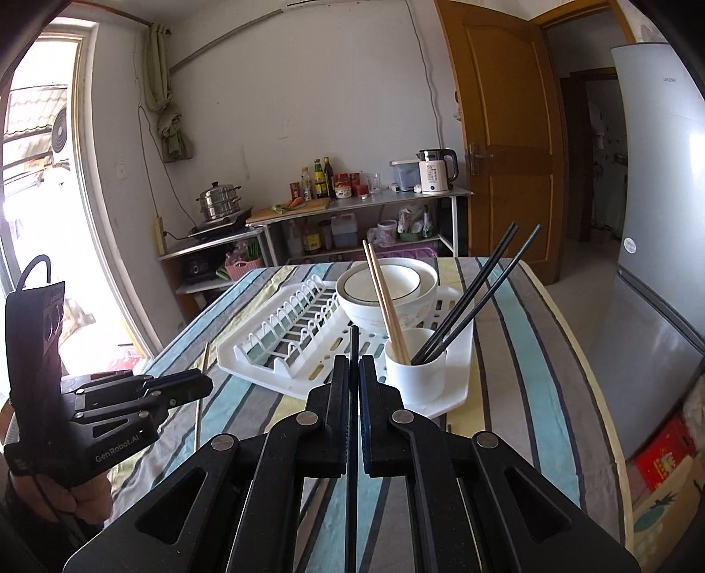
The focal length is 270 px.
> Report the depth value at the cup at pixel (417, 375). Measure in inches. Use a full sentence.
From where the picture was taken, the cup at pixel (417, 375) is about 10in away.
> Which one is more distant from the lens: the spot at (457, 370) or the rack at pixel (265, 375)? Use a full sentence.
Looking at the spot at (457, 370) and the rack at pixel (265, 375), the one further back is the rack at pixel (265, 375).
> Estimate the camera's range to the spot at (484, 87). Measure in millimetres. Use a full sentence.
The z-distance from the camera to the spot at (484, 87) is 1022mm.
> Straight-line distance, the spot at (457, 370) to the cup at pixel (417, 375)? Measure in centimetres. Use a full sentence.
The real-world distance between the spot at (457, 370) and the cup at pixel (417, 375) is approximately 8cm.
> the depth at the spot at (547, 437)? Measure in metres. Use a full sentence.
The camera sees the spot at (547, 437) at a depth of 0.21m.
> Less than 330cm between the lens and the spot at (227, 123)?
Yep
